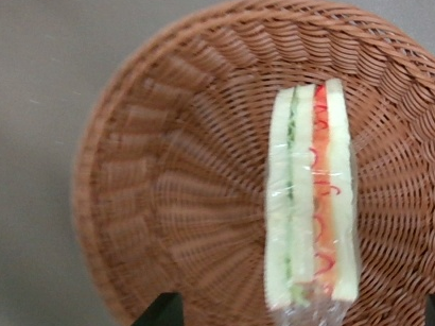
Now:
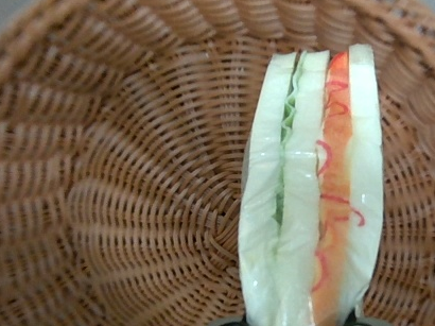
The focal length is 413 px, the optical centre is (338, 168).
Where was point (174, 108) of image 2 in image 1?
[229, 117]
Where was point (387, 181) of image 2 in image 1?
[390, 161]
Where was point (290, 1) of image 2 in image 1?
[312, 36]
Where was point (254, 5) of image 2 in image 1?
[286, 40]
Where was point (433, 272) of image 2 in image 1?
[429, 230]
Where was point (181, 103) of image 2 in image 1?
[235, 112]
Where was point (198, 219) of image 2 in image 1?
[251, 198]
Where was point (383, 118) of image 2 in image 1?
[384, 115]
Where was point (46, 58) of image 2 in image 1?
[144, 87]
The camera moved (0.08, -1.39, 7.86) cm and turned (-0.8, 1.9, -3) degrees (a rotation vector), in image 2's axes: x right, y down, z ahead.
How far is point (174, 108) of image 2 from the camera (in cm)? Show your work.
In image 1: (229, 117)
Lens distortion: small
Corrected for the turn = (229, 117) rotated by (0.8, -1.9, 3) degrees = (217, 105)
Parallax in x = 217 - 174 = 43 px
Pixels from centre = 217 - 338 = -121 px
Depth = (focal length * move right - pixels from centre * move ahead) / parallax = (413 * 0.08 - (-121) * 7.86) / 43 = (33.04 - (-951.06)) / 43 = 984.1 / 43 = 22.9 cm
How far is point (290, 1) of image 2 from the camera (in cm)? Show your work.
In image 1: (312, 36)
Lens distortion: small
Corrected for the turn = (312, 36) rotated by (0.8, -1.9, 3) degrees = (305, 28)
Parallax in y = 28 - 1 = 27 px
Pixels from centre = 28 - 168 = -140 px
Depth = (focal length * move down - pixels from centre * move ahead) / parallax = (413 * (-1.39) - (-140) * 7.86) / 27 = (-574.07 - (-1100.4)) / 27 = 526.33 / 27 = 19.5 cm
